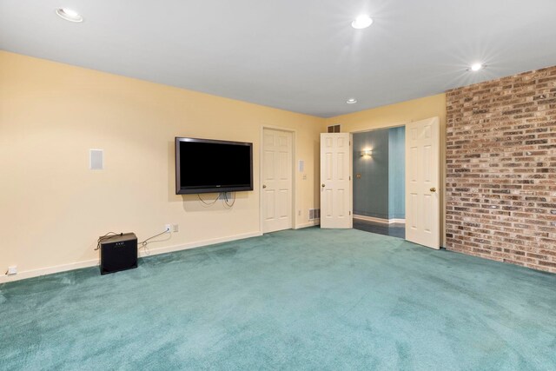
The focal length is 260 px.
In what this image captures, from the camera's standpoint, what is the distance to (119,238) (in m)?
3.28

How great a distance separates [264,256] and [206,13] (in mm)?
2968

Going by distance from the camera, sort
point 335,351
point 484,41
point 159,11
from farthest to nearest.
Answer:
point 484,41
point 159,11
point 335,351

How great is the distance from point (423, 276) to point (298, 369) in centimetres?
211

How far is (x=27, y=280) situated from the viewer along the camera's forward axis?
2.88 m

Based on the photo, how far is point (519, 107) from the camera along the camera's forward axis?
3.37 metres

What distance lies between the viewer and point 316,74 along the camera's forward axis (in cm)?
339

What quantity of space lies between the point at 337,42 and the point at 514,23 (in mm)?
1523

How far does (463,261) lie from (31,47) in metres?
5.79

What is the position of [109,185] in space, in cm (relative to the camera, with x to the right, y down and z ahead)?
(-225, 0, 341)

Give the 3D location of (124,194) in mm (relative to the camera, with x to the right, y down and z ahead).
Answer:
(-2118, 120, 3523)

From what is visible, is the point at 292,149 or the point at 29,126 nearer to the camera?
the point at 29,126

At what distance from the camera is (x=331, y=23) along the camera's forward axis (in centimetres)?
226

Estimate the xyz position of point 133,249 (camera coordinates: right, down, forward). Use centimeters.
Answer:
(-184, 82, 324)

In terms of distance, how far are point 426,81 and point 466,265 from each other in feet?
8.47

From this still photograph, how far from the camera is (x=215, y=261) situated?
353 centimetres

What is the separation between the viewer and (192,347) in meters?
1.78

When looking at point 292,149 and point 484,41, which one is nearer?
point 484,41

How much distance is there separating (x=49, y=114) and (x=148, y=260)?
216 cm

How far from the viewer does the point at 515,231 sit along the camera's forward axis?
11.2 ft

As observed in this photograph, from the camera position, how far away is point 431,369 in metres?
1.56

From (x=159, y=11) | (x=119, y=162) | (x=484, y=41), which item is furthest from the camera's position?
(x=119, y=162)

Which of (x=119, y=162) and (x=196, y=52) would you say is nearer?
(x=196, y=52)
